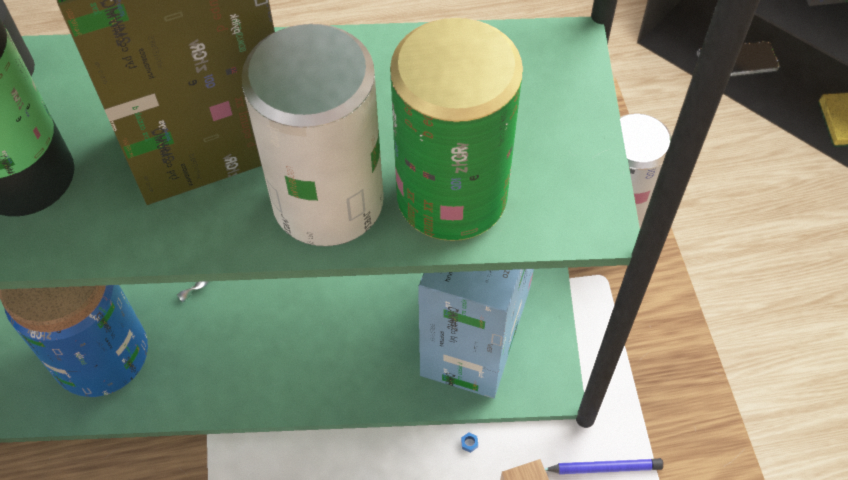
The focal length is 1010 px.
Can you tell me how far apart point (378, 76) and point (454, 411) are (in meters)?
0.288

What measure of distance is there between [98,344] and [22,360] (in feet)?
0.408

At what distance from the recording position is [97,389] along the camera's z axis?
0.793m

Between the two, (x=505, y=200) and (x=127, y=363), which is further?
(x=127, y=363)

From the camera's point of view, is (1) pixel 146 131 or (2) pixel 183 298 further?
(2) pixel 183 298

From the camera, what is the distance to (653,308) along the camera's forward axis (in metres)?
0.859

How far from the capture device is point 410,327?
0.840m

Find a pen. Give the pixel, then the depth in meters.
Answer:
(607, 466), 0.779 meters

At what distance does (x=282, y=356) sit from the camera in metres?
0.827

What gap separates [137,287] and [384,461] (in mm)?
260

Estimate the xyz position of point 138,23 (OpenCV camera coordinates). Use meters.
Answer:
(-0.137, -0.104, 0.488)

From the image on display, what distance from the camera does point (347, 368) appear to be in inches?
32.35

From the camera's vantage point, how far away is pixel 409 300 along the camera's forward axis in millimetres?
853

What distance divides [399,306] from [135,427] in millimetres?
232

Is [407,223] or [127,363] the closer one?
[407,223]

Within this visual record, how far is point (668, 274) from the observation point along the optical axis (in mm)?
875

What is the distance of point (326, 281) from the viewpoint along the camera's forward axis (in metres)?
0.863

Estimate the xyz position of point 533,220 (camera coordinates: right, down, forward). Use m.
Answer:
(0.065, -0.012, 0.599)
